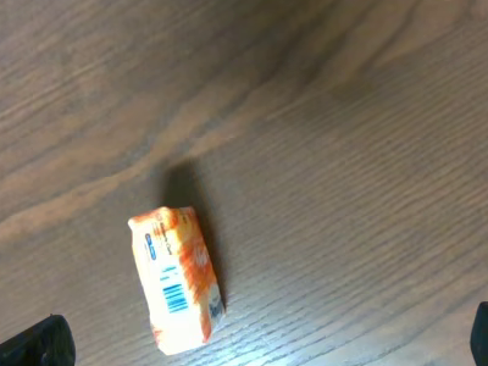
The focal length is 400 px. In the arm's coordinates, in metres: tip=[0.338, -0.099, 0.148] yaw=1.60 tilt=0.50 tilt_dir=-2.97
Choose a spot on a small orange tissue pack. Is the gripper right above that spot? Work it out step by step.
Small orange tissue pack: at (178, 281)
Going straight down, the gripper lands at: (284, 270)
Error right in the image ~ -0.053 m
Error up in the image ~ 0.000 m
Image right, in the arm's axes = (cos(yaw), sin(yaw)) = (cos(1.60), sin(1.60)) = (-0.029, 1.000)
Image up, in the arm's axes = (-sin(yaw), cos(yaw)) = (-1.000, -0.029)
Move = error right * image right + error up * image up = -0.053 * (-0.029, 1.000) + 0.000 * (-1.000, -0.029) = (0.002, -0.053) m
New position = tip + move = (0.338, -0.099) + (0.002, -0.053) = (0.340, -0.152) m
Length of the move = sqrt(0.002**2 + (-0.053)**2) = 0.053 m
Lined up (within 0.02 m)? 0.053 >= 0.02, so no
